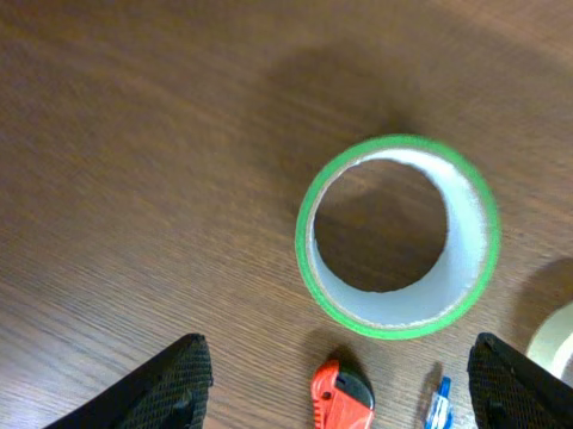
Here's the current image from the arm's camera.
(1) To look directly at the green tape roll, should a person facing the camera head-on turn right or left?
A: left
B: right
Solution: A
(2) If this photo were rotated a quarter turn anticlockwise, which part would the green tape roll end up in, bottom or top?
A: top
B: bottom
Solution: A
